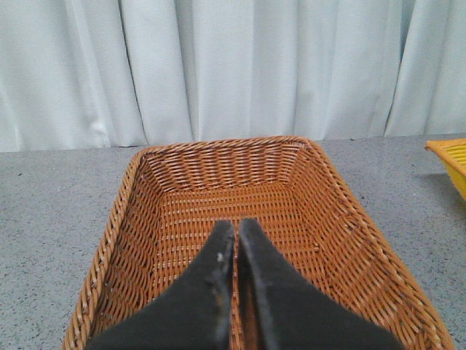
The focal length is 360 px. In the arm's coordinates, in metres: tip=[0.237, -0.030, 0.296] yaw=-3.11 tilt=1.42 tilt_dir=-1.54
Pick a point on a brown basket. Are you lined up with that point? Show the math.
Brown basket: pixel (280, 181)
Going straight down, the gripper lands: below the picture
Error right in the picture ≈ 0.072 m
Error up in the picture ≈ 0.328 m
Picture right, in the arm's axes = (cos(yaw), sin(yaw)) = (cos(-3.11), sin(-3.11)) = (-1.000, -0.032)
Picture up, in the arm's axes = (-sin(yaw), cos(yaw)) = (0.032, -1.000)
Move = error right × picture right + error up × picture up = 0.072 × (-1.000, -0.032) + 0.328 × (0.032, -1.000) = (-0.062, -0.330) m
New position = tip + move = (0.237, -0.030) + (-0.062, -0.330) = (0.175, -0.360) m
Length of the move = √((-0.062)² + (-0.330)²) = 0.336 m
Lined up (within 0.02 m)? 0.336 ≥ 0.02, so no
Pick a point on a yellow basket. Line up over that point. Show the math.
Yellow basket: pixel (450, 151)
Going straight down, the gripper lands: below the picture
Error right in the picture ≈ 0.285 m
Error up in the picture ≈ 0.324 m
Picture right, in the arm's axes = (cos(yaw), sin(yaw)) = (cos(-3.11), sin(-3.11)) = (-1.000, -0.032)
Picture up, in the arm's axes = (-sin(yaw), cos(yaw)) = (0.032, -1.000)
Move = error right × picture right + error up × picture up = 0.285 × (-1.000, -0.032) + 0.324 × (0.032, -1.000) = (-0.275, -0.333) m
New position = tip + move = (0.237, -0.030) + (-0.275, -0.333) = (-0.038, -0.363) m
Length of the move = √((-0.275)² + (-0.333)²) = 0.432 m
Lined up before moving (within 0.02 m)? 0.432 ≥ 0.02, so no
